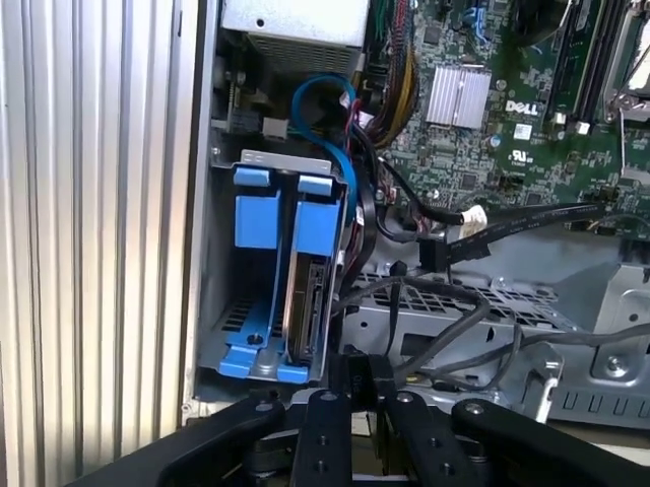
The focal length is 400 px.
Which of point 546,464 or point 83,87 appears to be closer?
point 546,464

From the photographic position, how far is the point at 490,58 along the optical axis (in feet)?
1.008

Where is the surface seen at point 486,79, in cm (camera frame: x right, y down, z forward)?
(12.3, -12.9, 30.4)

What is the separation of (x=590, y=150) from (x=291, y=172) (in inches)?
10.61

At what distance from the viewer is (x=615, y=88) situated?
31.2 centimetres

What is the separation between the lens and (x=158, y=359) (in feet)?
0.732

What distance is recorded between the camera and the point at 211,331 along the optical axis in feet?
0.830

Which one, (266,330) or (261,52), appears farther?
(266,330)

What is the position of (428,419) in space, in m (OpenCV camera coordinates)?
(0.027, 0.046, 0.106)

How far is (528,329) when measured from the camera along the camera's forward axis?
0.878 ft

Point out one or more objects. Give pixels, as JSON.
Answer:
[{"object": "white plug", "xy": [472, 224]}, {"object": "blue cable", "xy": [325, 101]}, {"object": "dark disk wire", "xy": [391, 305]}]

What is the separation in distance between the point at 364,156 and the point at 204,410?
174 mm

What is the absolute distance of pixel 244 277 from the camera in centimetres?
32.9

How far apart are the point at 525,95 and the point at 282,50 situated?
216 millimetres

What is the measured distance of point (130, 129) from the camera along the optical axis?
0.339 m

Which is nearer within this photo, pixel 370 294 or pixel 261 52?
pixel 261 52

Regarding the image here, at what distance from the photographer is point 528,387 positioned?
0.243 meters
